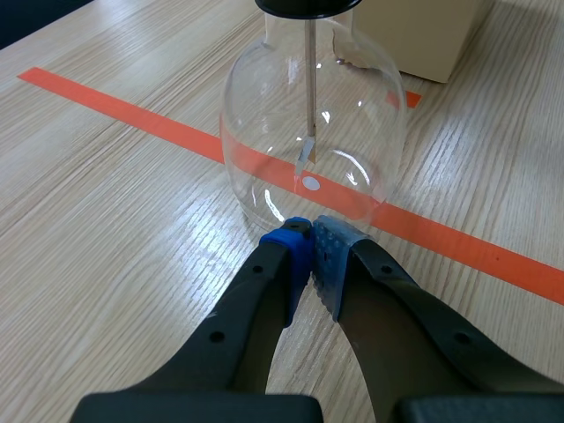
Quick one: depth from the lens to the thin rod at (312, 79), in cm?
13.2 cm
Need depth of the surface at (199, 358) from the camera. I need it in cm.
7.0 cm
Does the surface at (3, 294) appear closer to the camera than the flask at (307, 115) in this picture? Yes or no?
no
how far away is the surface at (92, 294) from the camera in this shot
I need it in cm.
18.7 cm
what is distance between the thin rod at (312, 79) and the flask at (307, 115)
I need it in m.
0.015 m
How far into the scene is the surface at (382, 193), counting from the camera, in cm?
21.5 cm
